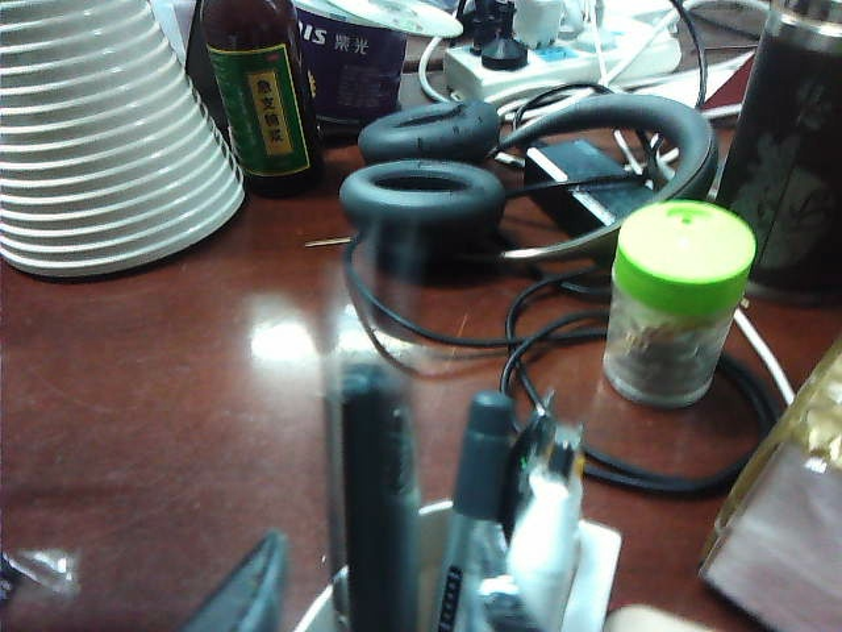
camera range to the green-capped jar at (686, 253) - 230 millimetres
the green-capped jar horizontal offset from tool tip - right: 104 millimetres
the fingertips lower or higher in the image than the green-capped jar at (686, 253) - lower
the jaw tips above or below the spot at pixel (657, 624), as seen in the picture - above
